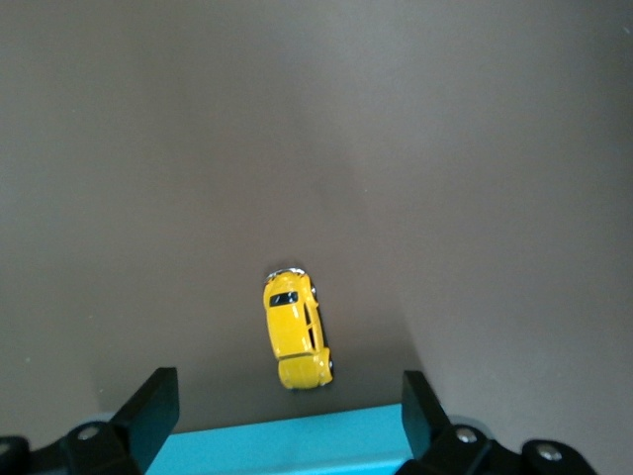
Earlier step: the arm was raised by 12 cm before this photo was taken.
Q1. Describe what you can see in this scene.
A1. A small yellow toy car with dark windows sits on a plain grey-brown surface. Two black gripper fingers reach in from the bottom corners, with a bright blue object along the bottom edge between them. The rest of the surface is mostly empty.

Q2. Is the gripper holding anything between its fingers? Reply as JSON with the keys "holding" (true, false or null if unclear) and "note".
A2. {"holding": null, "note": "A bright blue object lies between the fingers at the bottom edge, but it is unclear whether it is gripped or part of the gripper."}

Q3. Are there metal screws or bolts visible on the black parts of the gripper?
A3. Yes, there are.

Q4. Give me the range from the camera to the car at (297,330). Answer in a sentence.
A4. From the viewpoint of this photo, the car at (297,330) is 32.5 cm away.

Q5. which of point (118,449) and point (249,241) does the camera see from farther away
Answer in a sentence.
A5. Of point (118,449) and point (249,241), the more remote from the camera is point (249,241).

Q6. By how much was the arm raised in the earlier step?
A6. 12 cm

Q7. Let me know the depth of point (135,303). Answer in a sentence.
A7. From the viewpoint of this photo, point (135,303) is 38.6 cm away.

